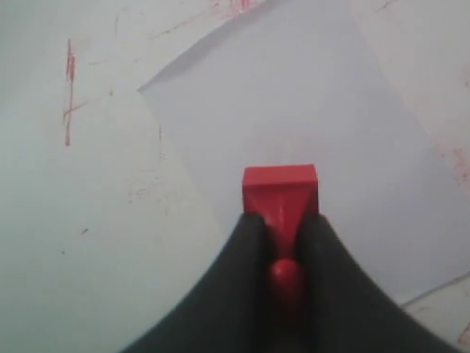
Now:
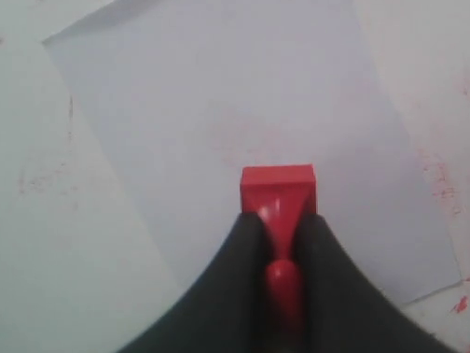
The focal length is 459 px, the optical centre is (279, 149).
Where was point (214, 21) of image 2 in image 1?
[253, 57]
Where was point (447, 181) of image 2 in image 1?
[465, 165]
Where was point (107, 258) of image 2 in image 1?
[190, 249]
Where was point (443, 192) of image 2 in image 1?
[463, 175]
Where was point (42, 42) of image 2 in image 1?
[137, 89]
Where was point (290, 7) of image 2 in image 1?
[308, 38]
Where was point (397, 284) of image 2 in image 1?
[435, 264]
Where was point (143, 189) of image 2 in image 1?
[212, 191]
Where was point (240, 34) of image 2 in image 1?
[272, 63]
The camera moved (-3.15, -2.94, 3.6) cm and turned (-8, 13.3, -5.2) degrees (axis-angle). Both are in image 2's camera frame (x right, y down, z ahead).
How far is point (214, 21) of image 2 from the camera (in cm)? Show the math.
Match in image 1: (253, 57)
Lens distortion: small
Without the rotation = (253, 57) rotated by (8, -13.3, 5.2) degrees = (152, -25)
Disparity in x = 152 - 214 = -62 px
Pixels from centre = 152 - 279 = -127 px
Depth = (focal length × move right - pixels from centre × move ahead) / disparity = (459 × (-3.15) - (-127) × 3.6) / (-62) = (-1445.85 - (-457.2)) / (-62) = -988.65 / (-62) = 15.9 cm
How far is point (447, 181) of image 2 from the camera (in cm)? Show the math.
Match in image 1: (465, 165)
Lens distortion: small
Without the rotation = (465, 165) rotated by (8, -13.3, 5.2) degrees = (351, 113)
Disparity in x = 351 - 447 = -96 px
Pixels from centre = 351 - 279 = 72 px
Depth = (focal length × move right - pixels from centre × move ahead) / disparity = (459 × (-3.15) - 72 × 3.6) / (-96) = (-1445.85 - 259.2) / (-96) = -1705.05 / (-96) = 17.8 cm
